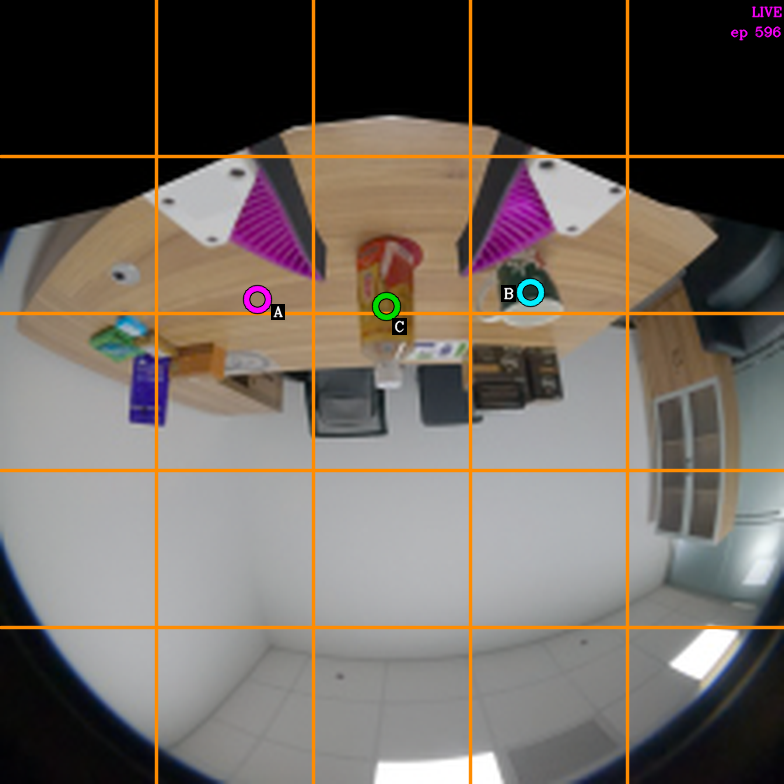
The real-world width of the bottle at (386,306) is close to 5.5 cm.
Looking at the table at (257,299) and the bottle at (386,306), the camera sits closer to the bottle.
